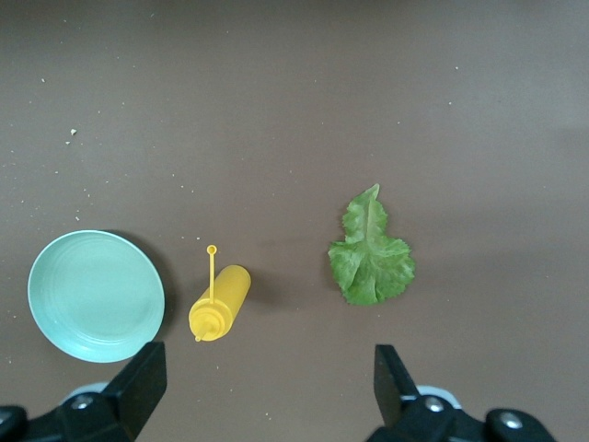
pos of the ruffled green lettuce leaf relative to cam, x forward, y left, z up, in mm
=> (499, -103, -45)
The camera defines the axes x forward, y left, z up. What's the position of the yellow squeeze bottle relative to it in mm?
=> (381, 83, -86)
